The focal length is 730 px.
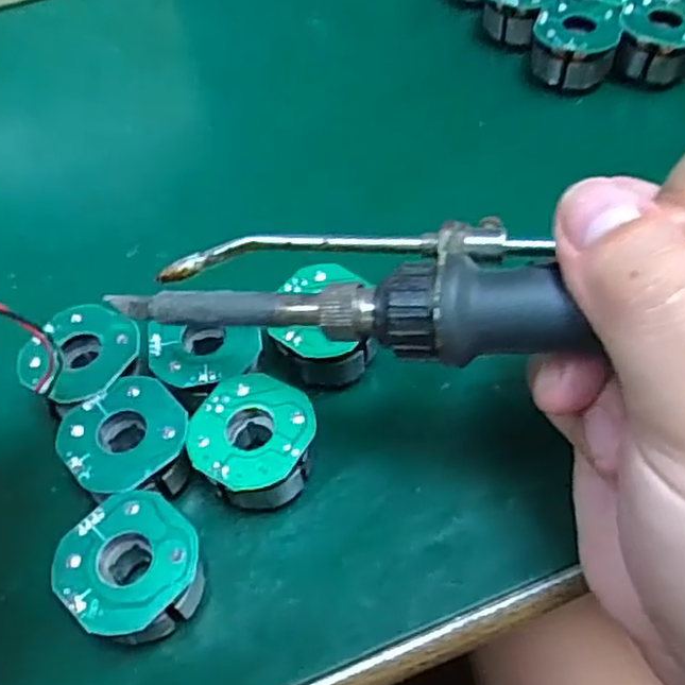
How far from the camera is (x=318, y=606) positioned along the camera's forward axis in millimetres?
178

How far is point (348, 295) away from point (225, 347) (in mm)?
58

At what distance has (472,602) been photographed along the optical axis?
0.174 meters

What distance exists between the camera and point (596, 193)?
0.425 feet

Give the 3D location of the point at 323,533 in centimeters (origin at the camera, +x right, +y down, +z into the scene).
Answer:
(-0.5, 4.9, 18.8)

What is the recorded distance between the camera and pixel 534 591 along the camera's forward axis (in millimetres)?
177

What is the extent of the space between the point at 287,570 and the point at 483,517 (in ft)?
0.170

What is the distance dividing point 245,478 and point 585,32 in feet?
0.673

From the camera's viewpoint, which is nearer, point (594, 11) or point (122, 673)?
point (122, 673)

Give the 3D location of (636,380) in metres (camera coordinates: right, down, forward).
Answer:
(0.049, 0.006, 0.124)

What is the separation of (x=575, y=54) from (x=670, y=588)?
0.674 ft

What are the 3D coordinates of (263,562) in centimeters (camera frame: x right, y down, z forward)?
(-2.0, 5.6, 18.6)

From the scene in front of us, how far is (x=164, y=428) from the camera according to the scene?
0.184 meters

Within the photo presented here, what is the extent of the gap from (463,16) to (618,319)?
0.236m

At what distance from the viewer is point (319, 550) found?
186mm

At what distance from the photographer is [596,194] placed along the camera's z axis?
129mm

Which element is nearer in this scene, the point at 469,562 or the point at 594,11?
the point at 469,562

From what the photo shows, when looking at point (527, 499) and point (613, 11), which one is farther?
point (613, 11)

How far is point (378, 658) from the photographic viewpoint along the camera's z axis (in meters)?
0.170

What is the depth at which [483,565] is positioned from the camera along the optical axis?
179 millimetres

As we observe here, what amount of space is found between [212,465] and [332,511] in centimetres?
3.5
